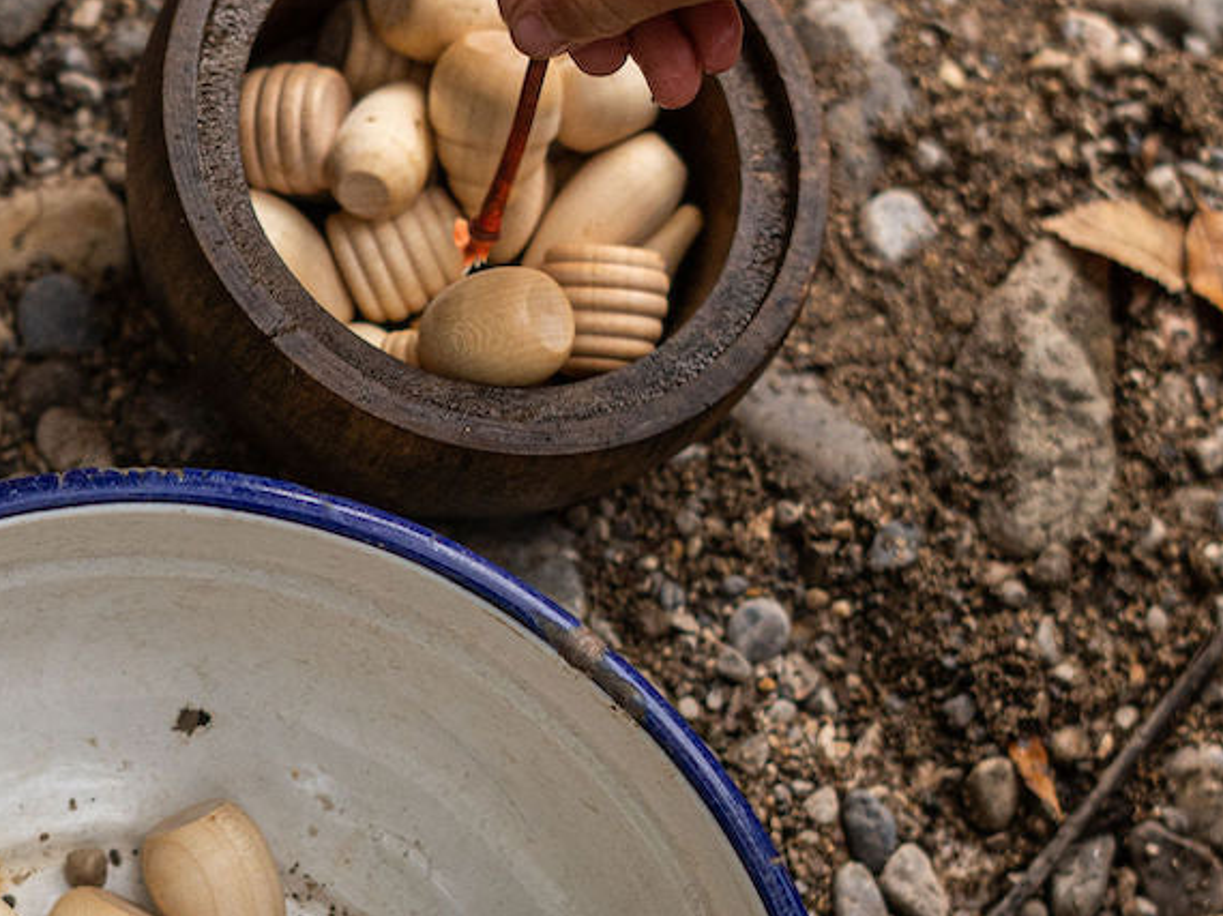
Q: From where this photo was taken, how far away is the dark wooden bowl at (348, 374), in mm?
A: approximately 634 mm
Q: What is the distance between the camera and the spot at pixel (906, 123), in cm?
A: approximately 78.1 cm
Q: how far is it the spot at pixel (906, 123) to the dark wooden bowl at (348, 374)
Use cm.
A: approximately 20.8 cm
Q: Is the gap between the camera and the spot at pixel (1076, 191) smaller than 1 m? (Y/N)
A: Y
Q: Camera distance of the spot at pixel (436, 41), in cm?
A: approximately 68.1 cm
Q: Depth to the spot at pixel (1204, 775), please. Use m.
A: approximately 0.744 m
